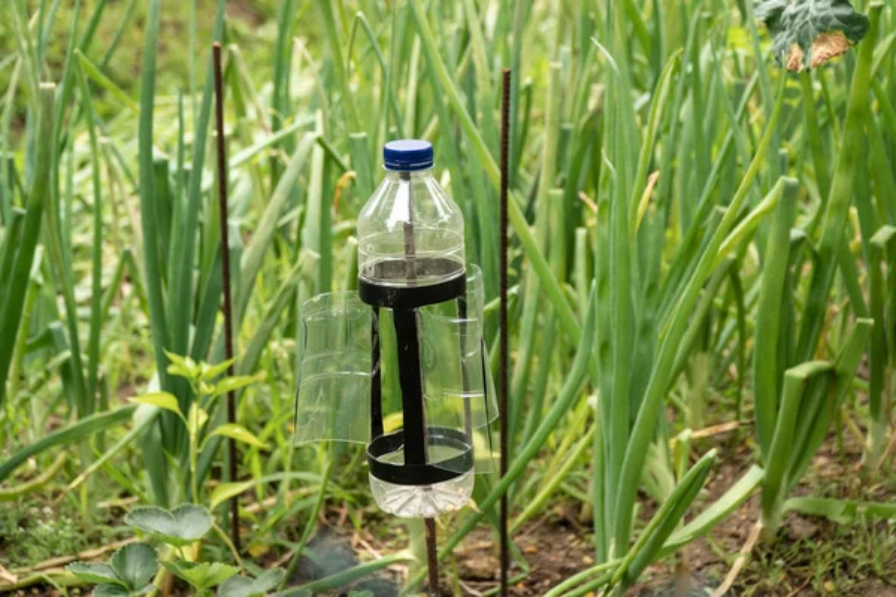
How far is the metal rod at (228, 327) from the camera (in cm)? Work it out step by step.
Edge pixels: (216, 41), (235, 548)
True span: about 32.4 cm
Span in the image = sqrt((235 - 216)^2 + (548 - 41)^2) = 507 px
Focal length: about 2500 px
Depth = focal length * true span / span in the image = 2500 * 32.4 / 507 = 159.8 cm
